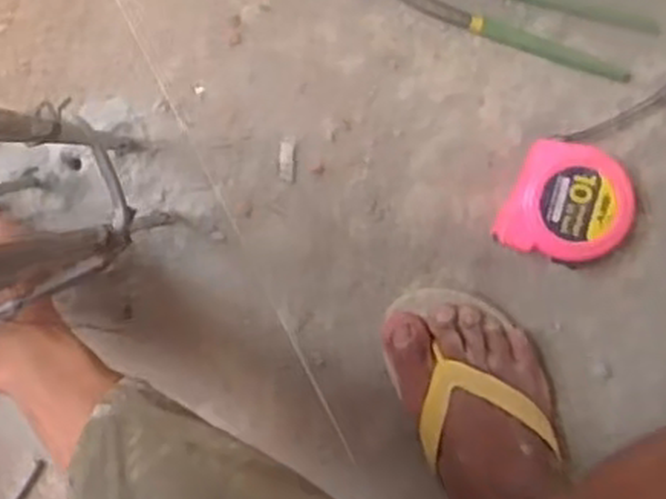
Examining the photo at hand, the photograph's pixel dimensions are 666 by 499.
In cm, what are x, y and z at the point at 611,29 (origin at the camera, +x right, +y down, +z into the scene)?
(21.0, -16.8, 65.1)

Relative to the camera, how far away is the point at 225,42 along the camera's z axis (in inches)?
24.65

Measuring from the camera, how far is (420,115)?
0.648m

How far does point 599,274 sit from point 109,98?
399 millimetres

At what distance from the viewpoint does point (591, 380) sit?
686 mm

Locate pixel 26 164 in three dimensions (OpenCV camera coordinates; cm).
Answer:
(-22.6, -6.3, 62.1)

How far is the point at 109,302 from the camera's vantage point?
0.647m

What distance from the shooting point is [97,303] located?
2.121ft

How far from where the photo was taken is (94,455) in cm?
45.0

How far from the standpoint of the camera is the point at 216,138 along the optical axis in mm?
637

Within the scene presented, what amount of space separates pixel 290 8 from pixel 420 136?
13.7 cm

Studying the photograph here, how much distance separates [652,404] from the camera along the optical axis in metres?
0.690

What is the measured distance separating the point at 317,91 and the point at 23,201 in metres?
0.233

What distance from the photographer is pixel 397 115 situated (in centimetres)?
64.4

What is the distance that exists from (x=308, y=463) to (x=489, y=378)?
0.509ft

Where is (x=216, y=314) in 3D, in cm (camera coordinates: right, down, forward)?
(-8.9, 4.8, 65.5)

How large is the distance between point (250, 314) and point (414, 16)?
25.5cm

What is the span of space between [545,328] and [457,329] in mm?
82
